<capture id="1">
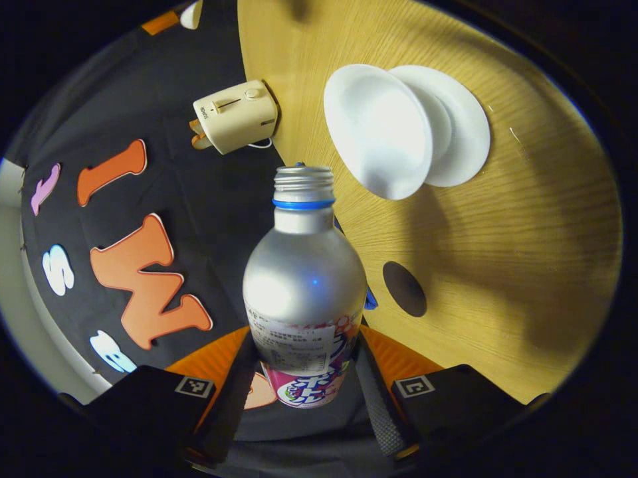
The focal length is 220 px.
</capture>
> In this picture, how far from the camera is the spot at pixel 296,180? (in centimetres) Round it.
Roughly 8 cm
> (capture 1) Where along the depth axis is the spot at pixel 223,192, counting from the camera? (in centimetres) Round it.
Roughly 51 cm
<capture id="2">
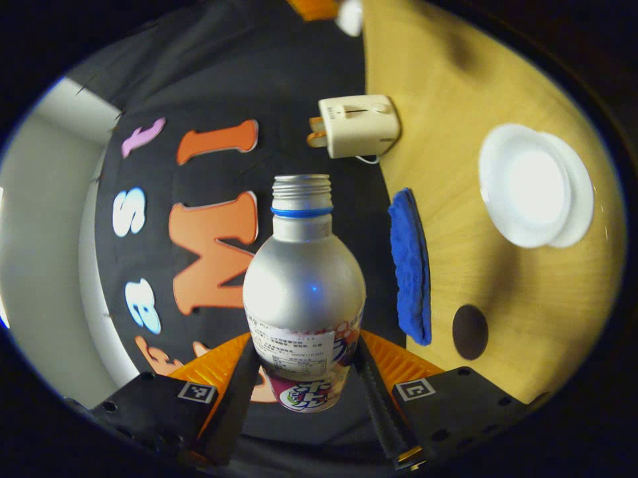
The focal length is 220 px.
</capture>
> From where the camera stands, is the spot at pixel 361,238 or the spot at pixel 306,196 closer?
The spot at pixel 306,196
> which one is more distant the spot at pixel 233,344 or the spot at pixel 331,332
The spot at pixel 233,344
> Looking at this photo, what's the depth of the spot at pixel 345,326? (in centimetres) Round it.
Roughly 9 cm
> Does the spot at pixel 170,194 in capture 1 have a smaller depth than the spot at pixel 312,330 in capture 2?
No
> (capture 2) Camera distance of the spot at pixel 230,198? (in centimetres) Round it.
Roughly 45 cm
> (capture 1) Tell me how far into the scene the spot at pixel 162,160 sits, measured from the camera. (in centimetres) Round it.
Roughly 42 cm
